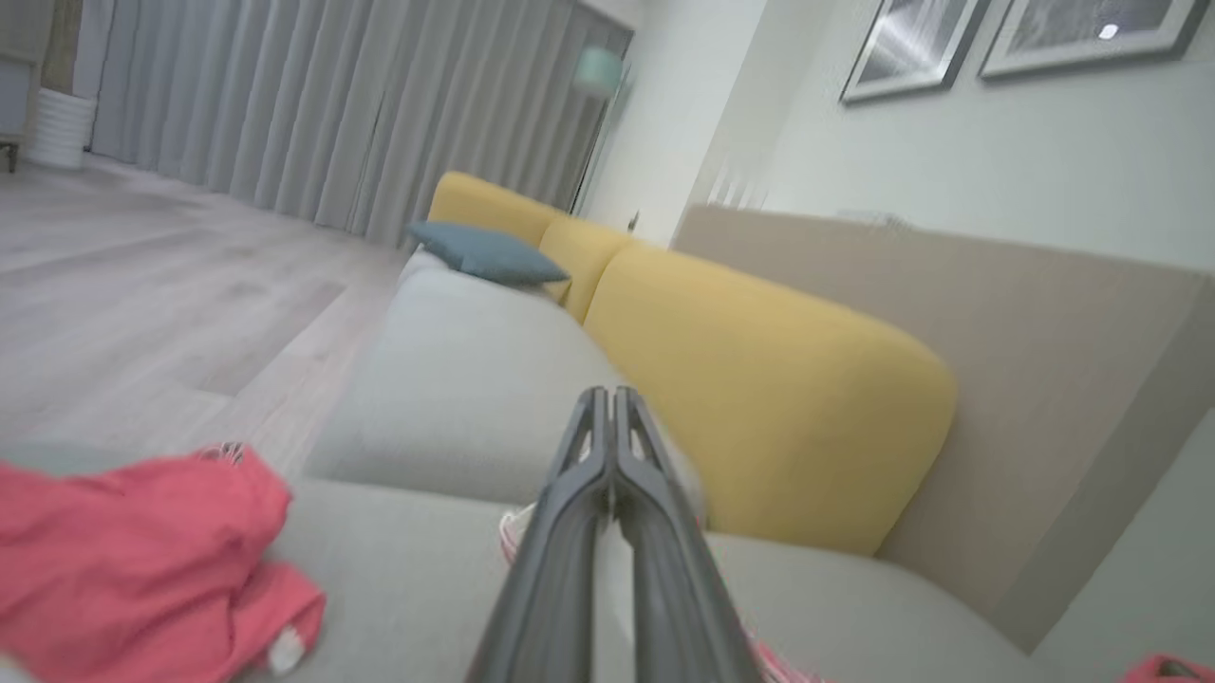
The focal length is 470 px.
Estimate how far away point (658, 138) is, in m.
2.35
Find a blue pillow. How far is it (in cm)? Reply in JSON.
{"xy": [487, 254], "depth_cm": 160.2}
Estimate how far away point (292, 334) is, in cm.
144.4
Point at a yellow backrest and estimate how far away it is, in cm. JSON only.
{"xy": [799, 395], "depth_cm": 69.1}
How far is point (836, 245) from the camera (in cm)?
112.0
